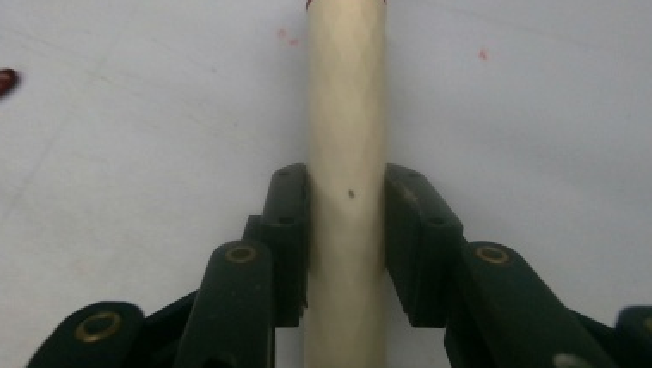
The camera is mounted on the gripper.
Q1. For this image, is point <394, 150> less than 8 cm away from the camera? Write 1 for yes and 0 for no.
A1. 0

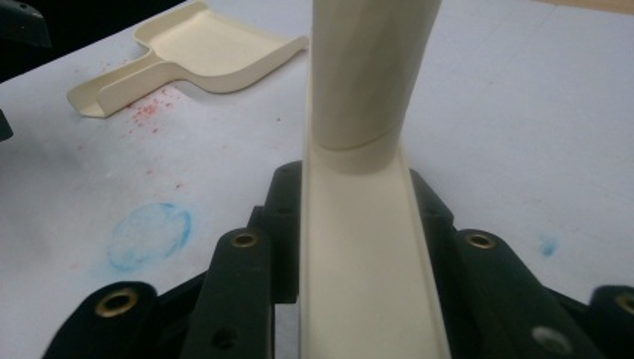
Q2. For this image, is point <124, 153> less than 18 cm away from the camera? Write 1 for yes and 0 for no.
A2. 0

